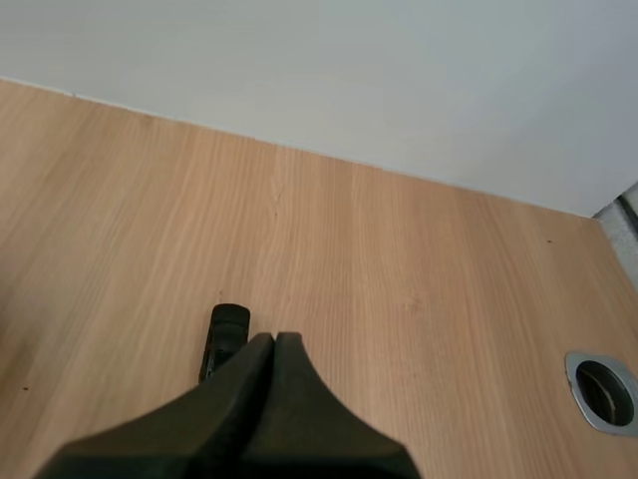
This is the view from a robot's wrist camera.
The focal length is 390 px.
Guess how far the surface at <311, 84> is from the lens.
Approximately 0.358 metres
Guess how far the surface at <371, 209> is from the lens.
Approximately 0.393 metres
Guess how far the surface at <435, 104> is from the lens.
Approximately 0.370 metres
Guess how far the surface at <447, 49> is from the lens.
Approximately 0.328 metres
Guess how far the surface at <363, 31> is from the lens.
Approximately 0.318 metres
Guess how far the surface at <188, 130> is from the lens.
Approximately 0.392 metres
